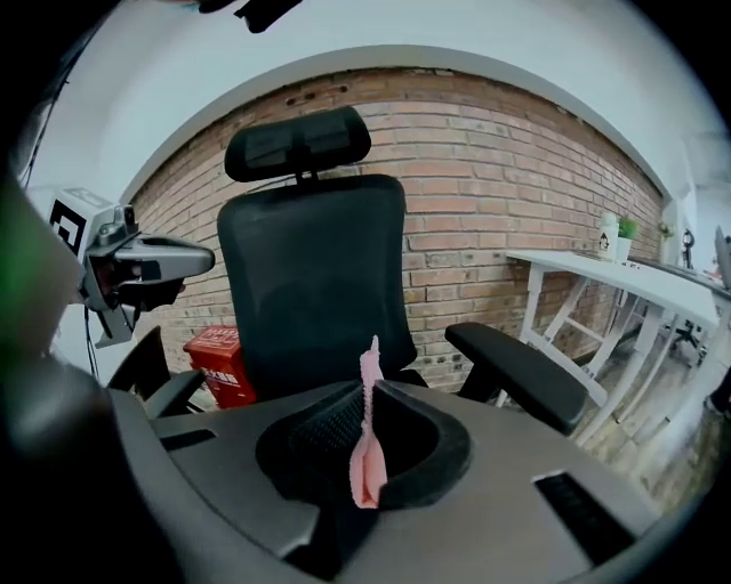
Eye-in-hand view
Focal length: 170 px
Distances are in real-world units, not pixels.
Judging from the image, how far is point (x=249, y=389) from point (x=296, y=138)? -> about 86.8 cm
Between point (x=296, y=138) and point (x=522, y=353), which is nearer the lens? -> point (x=522, y=353)
which is deeper point (x=289, y=216) or point (x=249, y=389) -> point (x=249, y=389)
